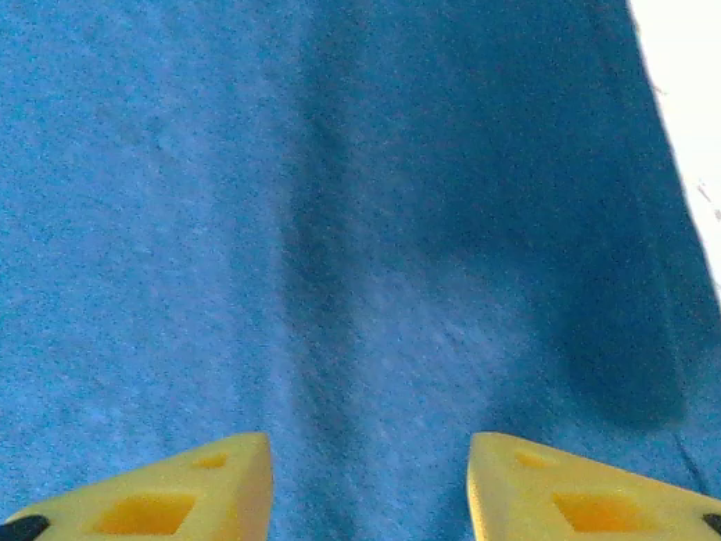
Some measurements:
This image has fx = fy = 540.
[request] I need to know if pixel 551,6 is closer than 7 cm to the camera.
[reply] No.
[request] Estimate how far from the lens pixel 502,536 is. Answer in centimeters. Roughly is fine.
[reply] 7 cm.
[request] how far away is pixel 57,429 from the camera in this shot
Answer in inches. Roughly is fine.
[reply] 7 in.
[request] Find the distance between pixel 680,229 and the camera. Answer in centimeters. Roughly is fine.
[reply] 11 cm.
